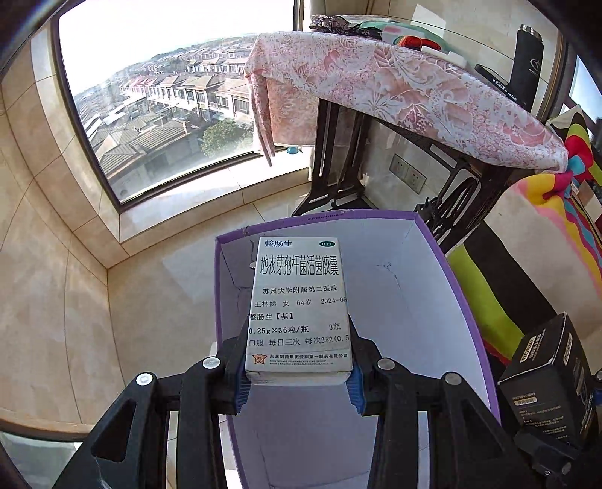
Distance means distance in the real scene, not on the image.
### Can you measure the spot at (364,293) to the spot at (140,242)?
84.7 centimeters.

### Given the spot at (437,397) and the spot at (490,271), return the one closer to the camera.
The spot at (437,397).

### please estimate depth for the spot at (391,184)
84.1 centimeters.

